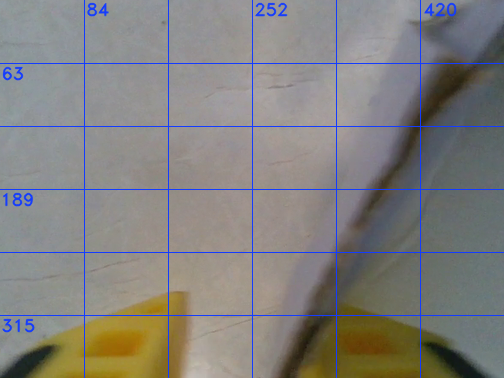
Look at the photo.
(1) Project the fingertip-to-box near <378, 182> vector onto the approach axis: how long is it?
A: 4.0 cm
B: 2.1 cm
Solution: A
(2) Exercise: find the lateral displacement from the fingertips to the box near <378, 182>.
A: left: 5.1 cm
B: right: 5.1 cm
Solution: B
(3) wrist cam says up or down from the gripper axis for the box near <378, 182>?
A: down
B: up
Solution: B
